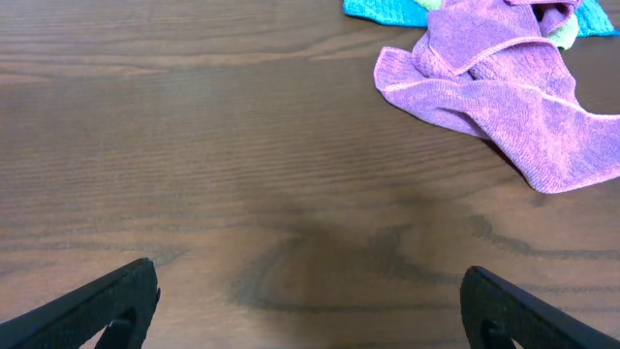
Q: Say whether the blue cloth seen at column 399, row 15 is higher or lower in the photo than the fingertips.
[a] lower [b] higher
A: [b] higher
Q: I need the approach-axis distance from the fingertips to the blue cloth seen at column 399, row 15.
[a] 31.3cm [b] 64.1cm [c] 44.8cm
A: [a] 31.3cm
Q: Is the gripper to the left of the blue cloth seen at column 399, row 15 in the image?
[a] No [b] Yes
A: [b] Yes
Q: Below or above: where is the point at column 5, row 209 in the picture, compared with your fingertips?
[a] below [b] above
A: [b] above
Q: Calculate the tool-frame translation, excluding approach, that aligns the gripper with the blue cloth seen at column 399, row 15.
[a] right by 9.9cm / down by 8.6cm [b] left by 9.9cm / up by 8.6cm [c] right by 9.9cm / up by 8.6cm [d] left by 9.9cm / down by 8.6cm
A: [c] right by 9.9cm / up by 8.6cm
